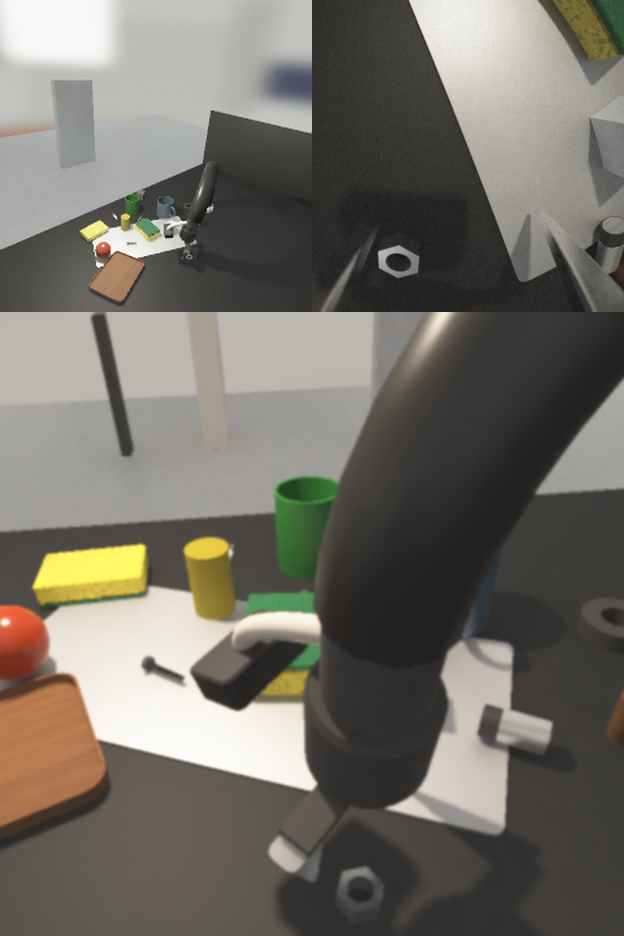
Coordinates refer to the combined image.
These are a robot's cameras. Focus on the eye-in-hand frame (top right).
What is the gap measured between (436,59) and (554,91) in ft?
0.234

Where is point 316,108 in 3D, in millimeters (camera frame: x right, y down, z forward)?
(-86, -28, 97)

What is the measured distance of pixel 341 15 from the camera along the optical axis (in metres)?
0.086

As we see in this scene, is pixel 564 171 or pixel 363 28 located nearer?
pixel 363 28

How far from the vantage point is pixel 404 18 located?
0.094 meters

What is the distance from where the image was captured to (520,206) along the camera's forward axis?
13.2 centimetres

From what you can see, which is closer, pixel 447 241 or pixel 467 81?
pixel 467 81

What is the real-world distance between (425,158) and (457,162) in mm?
18

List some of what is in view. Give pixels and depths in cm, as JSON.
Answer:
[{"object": "battery", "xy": [611, 243], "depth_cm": 13.6}, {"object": "nut", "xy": [397, 263], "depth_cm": 12.4}]

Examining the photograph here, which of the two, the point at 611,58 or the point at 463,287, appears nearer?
the point at 611,58

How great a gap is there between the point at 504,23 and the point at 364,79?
0.084 m

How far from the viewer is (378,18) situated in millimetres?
91

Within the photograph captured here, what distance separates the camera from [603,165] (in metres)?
0.138

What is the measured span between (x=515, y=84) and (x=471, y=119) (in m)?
0.032

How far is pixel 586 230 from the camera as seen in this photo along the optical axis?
0.153 m

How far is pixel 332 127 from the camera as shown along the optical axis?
4.01 inches

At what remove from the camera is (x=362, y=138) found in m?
0.107

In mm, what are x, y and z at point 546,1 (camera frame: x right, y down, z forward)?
(50, -97, 101)
